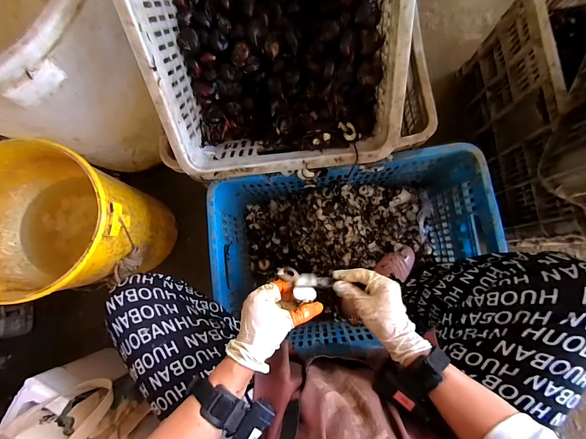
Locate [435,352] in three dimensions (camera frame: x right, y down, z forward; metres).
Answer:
(0.178, 0.166, 0.360)

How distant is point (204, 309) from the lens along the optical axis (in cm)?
47.3

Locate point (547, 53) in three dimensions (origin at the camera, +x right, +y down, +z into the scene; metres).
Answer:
(0.458, -0.300, 0.520)

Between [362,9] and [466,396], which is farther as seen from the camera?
[362,9]

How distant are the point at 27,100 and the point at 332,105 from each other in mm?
438

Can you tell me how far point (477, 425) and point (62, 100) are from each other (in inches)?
29.07

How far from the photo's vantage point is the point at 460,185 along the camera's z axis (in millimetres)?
584

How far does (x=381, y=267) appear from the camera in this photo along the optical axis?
0.67 m

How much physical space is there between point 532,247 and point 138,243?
96.7 cm

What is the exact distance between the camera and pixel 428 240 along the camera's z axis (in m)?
0.75

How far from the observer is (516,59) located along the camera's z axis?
606 mm

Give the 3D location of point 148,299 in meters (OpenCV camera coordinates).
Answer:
(-0.225, 0.125, 0.451)

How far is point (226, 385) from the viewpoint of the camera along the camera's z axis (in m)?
0.34

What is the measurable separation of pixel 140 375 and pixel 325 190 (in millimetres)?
465

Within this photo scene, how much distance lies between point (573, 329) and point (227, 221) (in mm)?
546

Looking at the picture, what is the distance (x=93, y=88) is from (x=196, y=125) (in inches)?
7.04

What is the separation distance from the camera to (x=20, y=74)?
15.06 inches

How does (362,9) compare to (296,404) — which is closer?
(296,404)

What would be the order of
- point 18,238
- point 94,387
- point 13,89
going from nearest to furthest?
point 13,89
point 94,387
point 18,238

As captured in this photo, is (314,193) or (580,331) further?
(314,193)

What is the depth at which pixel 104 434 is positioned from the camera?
53.4 cm

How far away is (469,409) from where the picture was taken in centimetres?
32.5

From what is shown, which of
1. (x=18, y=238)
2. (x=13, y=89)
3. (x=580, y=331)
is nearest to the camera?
(x=580, y=331)
